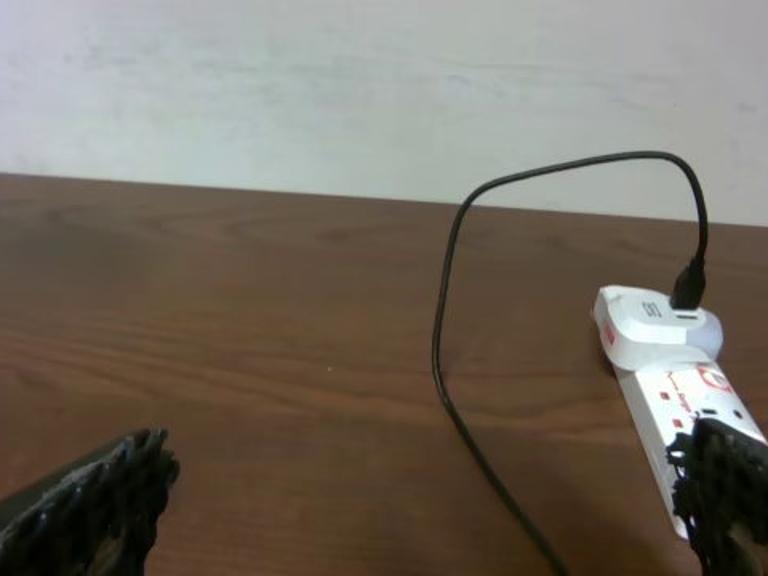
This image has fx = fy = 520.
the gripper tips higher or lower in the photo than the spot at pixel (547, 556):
Higher.
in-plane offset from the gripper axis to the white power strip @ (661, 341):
15.2 cm right; 9.3 cm down.
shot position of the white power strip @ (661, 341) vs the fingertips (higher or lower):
Higher.
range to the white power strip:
31.9 cm.
